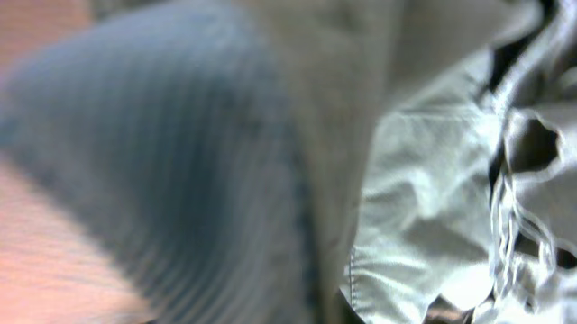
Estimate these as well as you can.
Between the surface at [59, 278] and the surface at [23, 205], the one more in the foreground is the surface at [23, 205].
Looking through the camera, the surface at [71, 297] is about 16.6 centimeters away.
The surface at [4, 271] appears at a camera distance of 14.9 centimeters.
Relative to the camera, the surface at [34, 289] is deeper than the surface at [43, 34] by 5.2 centimeters.
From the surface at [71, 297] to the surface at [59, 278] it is 1.6 centimeters.
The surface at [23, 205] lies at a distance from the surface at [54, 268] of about 4.2 centimeters.
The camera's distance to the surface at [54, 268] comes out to 15.4 centimeters.
